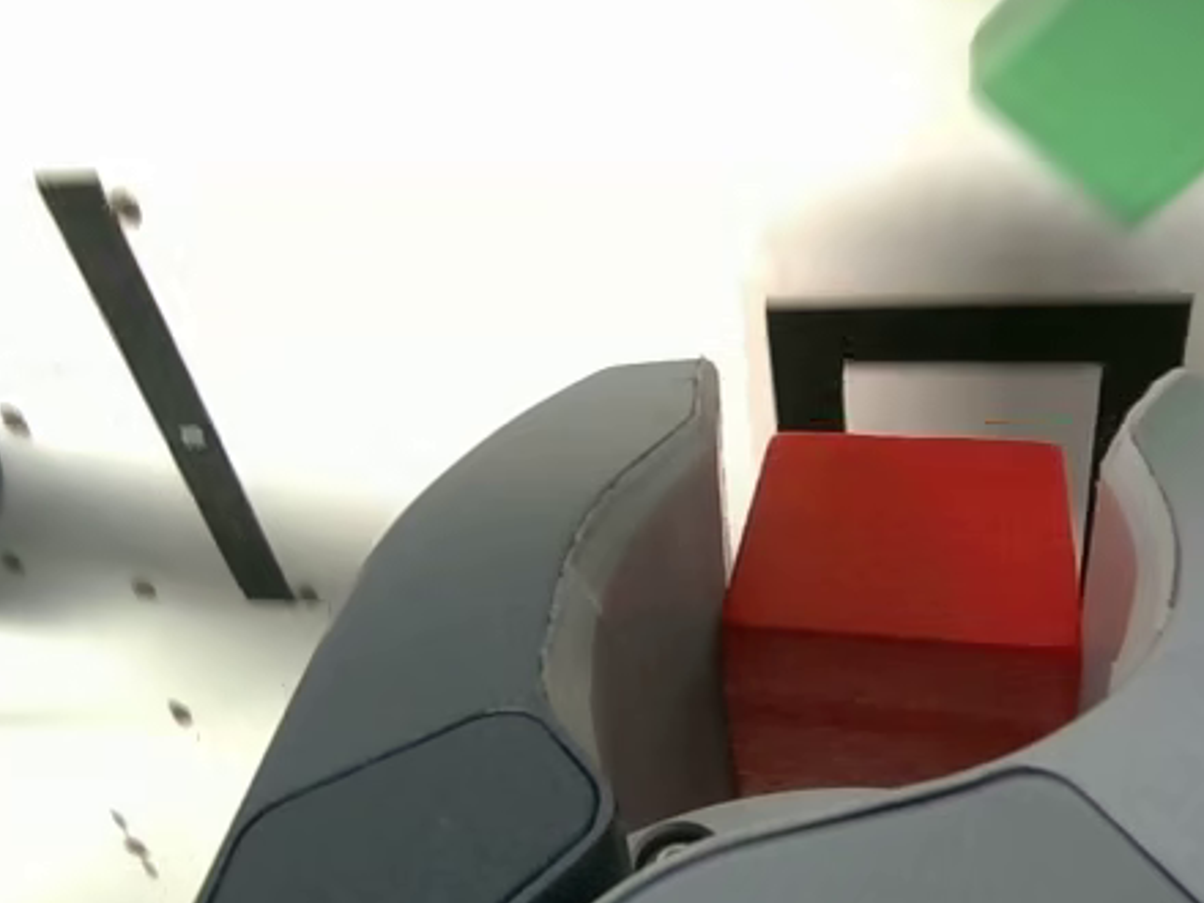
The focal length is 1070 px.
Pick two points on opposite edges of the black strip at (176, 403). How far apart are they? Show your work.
True size: about 14.7 cm
Edges: (63, 173), (274, 600)
Apparent size = sqrt((274 - 63)^2 + (600 - 173)^2) = 476 px
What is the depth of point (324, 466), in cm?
31.9
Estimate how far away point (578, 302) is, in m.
0.27
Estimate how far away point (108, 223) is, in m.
0.28
